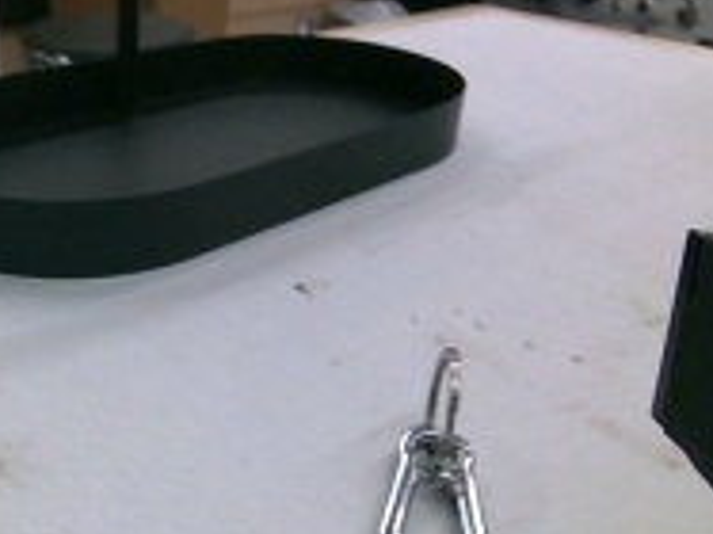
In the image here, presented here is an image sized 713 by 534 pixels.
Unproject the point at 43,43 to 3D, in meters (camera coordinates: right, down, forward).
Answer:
(-0.512, -0.369, 1.281)

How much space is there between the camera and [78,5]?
2380mm

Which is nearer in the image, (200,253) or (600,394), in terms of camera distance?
(600,394)

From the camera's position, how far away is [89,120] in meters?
0.412

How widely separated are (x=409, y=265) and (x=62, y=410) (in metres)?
0.146

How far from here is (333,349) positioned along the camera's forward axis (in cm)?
26.2

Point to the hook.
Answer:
[428,490]

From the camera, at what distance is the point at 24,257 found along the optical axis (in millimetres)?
270

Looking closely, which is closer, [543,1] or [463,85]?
[463,85]

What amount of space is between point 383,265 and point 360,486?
11.8 cm

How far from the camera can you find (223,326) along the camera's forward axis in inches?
10.43

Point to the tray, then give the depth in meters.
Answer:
(181, 146), 0.400 meters

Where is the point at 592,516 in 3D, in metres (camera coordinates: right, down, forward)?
(0.054, 0.058, 0.214)

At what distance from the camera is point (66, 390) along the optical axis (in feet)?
0.739

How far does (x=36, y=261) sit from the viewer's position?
10.70 inches

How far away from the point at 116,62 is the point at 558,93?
278 millimetres

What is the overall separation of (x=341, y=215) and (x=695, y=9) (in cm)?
435.6

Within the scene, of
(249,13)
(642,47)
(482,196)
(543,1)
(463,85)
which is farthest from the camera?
(543,1)

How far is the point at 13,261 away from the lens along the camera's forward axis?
27.2cm
